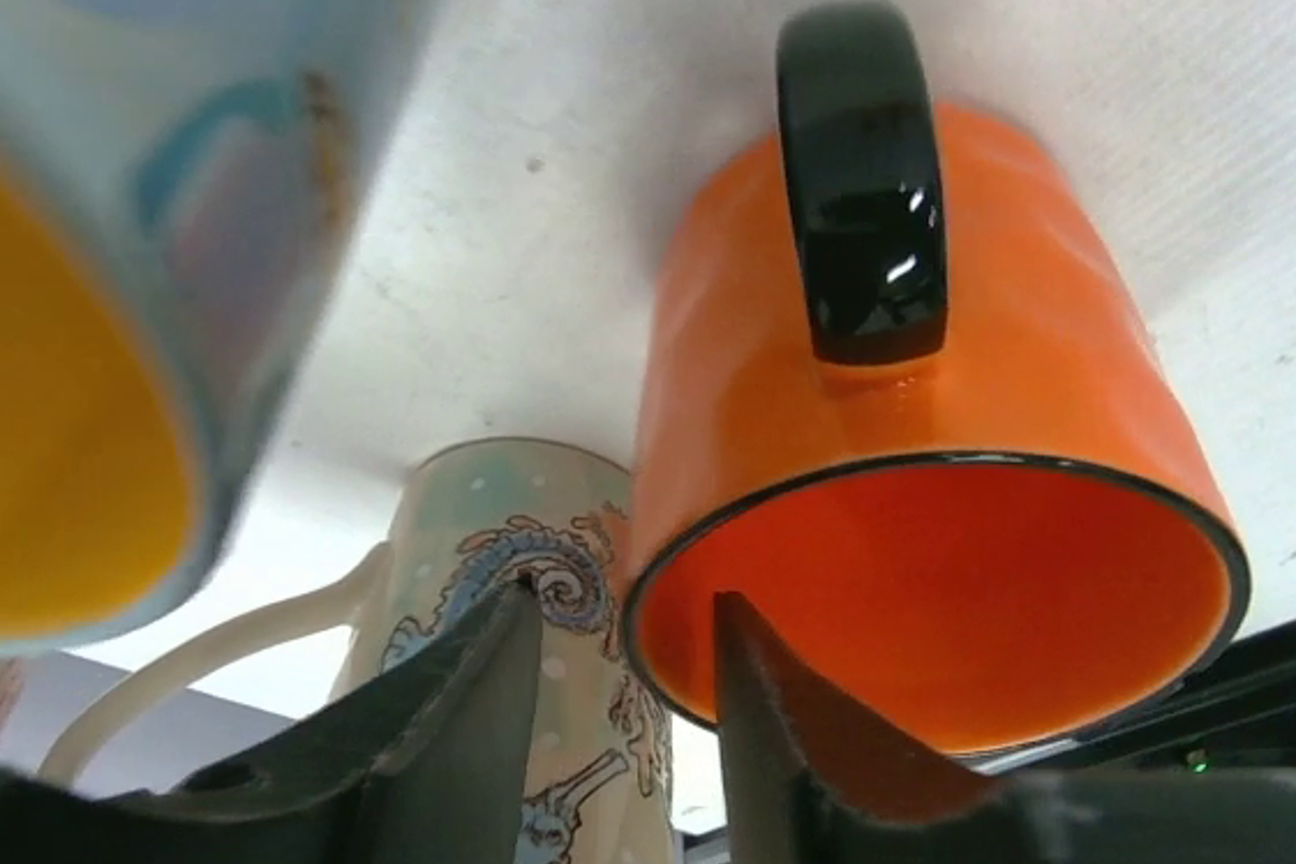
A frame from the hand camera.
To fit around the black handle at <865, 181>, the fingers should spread 1.5 centimetres.
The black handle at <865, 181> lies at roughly 9.1 centimetres from the camera.
